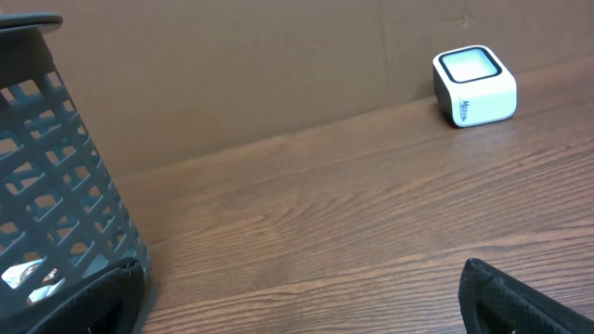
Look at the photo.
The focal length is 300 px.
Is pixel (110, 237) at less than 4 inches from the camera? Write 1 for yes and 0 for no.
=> 0
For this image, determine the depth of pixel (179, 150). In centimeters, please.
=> 66.2 centimeters
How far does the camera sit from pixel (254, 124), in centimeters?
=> 63.5 centimeters
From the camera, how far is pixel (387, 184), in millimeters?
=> 398 millimeters
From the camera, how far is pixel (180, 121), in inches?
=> 24.8 inches
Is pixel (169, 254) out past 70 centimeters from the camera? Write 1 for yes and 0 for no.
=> 0
